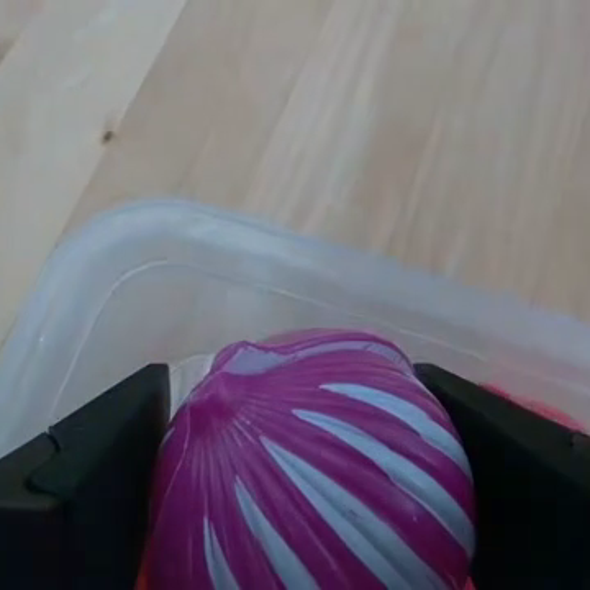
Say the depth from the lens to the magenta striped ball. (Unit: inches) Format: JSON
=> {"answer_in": 2.9}
